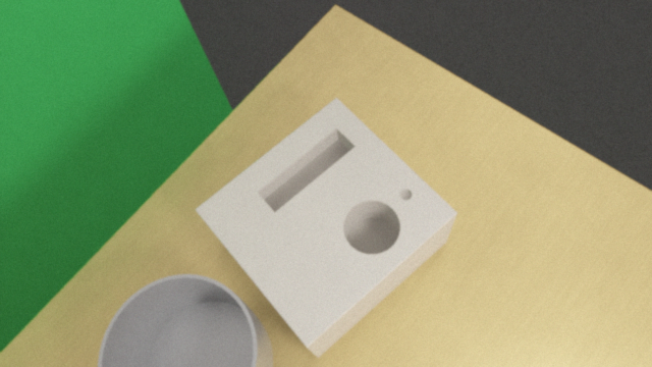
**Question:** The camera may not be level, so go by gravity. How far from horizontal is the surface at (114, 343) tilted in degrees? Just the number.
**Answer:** 89

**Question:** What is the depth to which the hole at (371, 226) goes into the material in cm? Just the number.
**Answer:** 3.8

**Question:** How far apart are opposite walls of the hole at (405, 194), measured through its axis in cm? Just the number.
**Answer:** 0.9

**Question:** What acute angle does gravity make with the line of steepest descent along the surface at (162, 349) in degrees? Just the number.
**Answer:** 90

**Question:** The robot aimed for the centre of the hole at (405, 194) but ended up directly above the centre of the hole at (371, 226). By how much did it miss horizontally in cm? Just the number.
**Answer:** 3.4

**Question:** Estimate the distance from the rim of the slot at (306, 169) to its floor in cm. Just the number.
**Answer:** 1.8

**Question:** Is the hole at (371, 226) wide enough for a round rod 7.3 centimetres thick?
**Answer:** no

